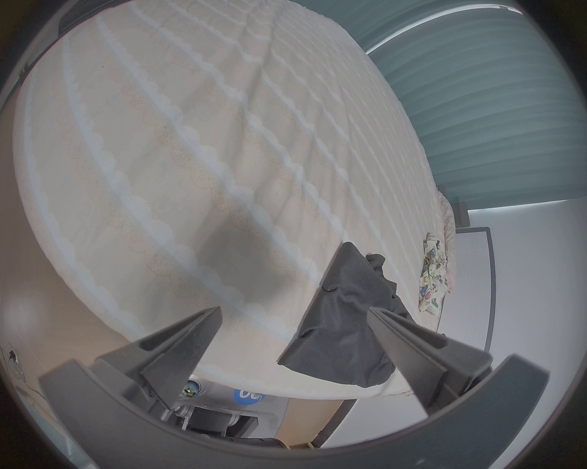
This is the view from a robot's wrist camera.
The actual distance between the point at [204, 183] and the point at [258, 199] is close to 0.05 metres.
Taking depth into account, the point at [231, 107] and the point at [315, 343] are 0.29 metres apart.
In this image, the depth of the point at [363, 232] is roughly 0.26 metres.
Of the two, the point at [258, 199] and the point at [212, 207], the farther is the point at [258, 199].
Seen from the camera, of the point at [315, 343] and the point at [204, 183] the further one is the point at [315, 343].
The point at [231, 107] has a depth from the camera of 0.14 metres.
